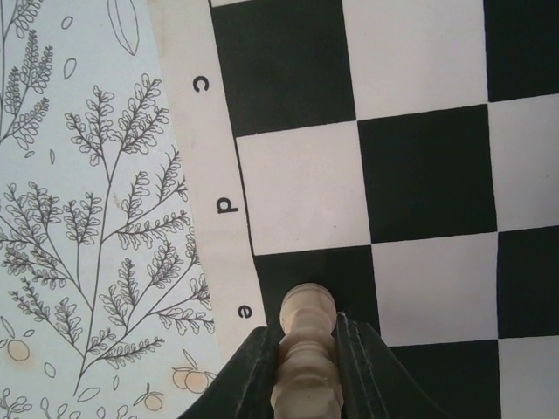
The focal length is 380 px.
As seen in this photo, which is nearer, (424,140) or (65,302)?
(424,140)

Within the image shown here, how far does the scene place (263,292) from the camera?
12.5 cm

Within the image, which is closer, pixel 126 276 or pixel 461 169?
pixel 461 169

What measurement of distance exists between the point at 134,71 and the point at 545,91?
0.120 meters

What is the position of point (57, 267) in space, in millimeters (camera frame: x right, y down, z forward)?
(-78, 21, 137)

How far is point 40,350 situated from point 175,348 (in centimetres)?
5.4

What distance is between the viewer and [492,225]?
0.354 feet

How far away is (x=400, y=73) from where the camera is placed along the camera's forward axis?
104mm

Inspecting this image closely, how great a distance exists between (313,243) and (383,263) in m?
0.023

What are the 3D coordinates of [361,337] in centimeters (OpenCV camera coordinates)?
(1.8, 2.8, 8.1)

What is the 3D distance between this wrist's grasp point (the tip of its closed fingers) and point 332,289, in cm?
2.9

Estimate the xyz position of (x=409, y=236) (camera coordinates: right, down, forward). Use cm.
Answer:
(4.0, 0.8, 11.3)

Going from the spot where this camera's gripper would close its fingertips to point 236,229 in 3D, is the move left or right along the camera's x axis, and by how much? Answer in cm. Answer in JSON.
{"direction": "left", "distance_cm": 2.3}

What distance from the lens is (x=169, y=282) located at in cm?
13.1

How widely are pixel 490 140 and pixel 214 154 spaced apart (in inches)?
3.23

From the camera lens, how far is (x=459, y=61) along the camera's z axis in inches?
3.97

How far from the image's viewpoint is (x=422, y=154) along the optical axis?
0.353 ft

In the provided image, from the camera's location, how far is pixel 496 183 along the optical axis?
0.106 meters

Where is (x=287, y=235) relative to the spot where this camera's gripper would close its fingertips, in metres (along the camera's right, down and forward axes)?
(-0.006, -0.027, 0.025)

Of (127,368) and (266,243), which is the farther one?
(127,368)

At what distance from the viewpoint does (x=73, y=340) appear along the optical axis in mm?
143

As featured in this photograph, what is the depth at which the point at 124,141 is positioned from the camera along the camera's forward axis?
123mm

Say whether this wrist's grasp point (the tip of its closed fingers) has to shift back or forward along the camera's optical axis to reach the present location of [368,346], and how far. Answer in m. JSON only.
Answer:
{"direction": "back", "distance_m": 0.019}

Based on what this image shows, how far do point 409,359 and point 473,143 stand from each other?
0.072 m

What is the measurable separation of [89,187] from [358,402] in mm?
109
